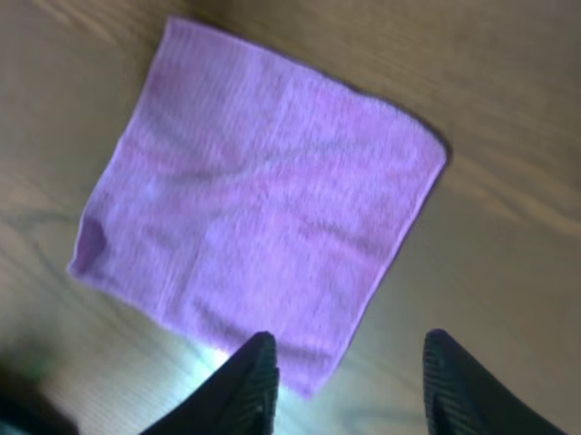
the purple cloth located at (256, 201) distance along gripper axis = 27.2 centimetres
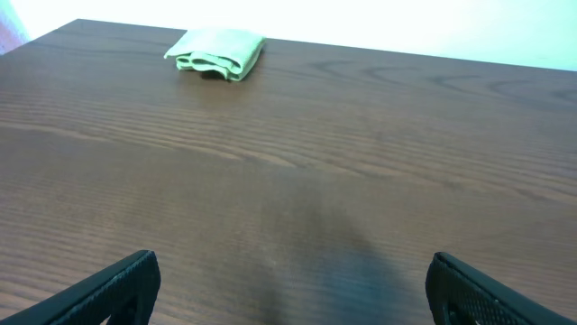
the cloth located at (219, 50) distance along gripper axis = 39.8 centimetres
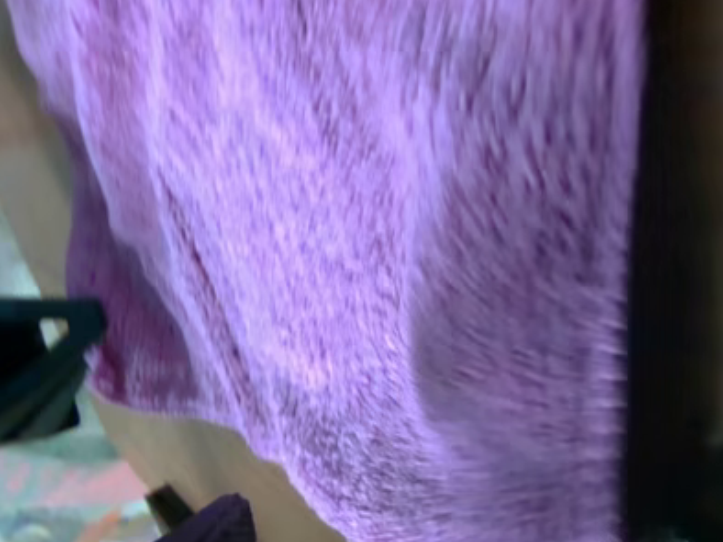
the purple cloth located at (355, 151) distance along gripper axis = 4.3 centimetres
